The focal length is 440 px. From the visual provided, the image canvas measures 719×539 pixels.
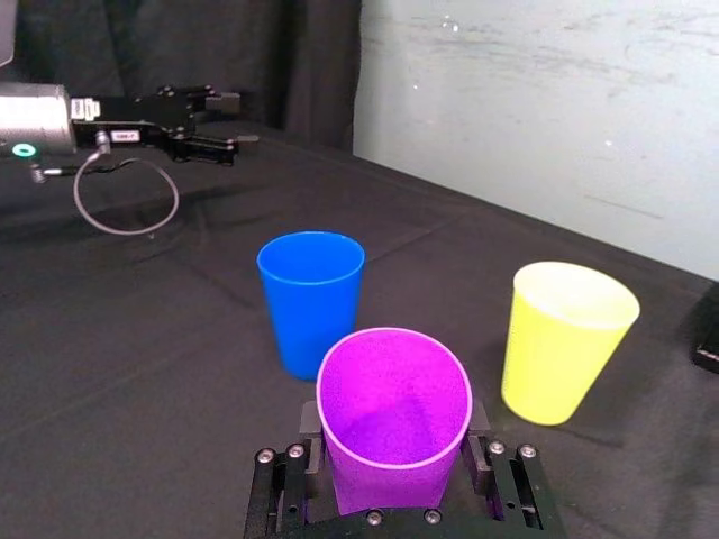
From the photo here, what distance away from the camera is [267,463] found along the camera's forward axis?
150mm

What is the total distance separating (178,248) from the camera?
1.424 ft

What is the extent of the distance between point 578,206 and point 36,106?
2.397 ft

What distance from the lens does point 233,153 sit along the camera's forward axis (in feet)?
1.290

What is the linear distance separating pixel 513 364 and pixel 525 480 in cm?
11.8

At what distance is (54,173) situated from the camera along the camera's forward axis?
394mm

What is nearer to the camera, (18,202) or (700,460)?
(700,460)

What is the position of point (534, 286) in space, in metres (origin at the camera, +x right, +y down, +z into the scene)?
(0.101, 0.006, 0.262)

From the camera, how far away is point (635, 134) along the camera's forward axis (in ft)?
2.101

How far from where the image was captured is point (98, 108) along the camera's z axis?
1.212 ft

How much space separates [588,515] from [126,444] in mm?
246

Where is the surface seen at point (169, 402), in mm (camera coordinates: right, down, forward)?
(-120, 78, 270)

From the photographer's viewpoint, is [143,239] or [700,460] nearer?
[700,460]

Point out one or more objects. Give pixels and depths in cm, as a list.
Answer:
- purple cup [392, 416]: 19.9 cm

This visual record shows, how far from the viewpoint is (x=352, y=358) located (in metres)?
0.181

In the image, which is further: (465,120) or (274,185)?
(465,120)

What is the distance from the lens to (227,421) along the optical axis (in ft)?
0.851
